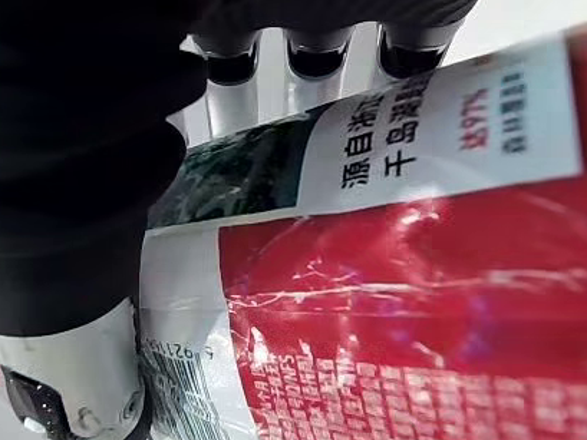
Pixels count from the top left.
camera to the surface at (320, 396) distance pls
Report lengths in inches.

2.7 in or so.

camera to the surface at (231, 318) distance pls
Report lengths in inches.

2.8 in or so.

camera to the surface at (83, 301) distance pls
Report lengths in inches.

2.4 in or so.

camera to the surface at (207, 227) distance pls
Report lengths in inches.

3.2 in or so.

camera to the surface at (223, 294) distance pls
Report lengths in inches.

2.9 in or so.

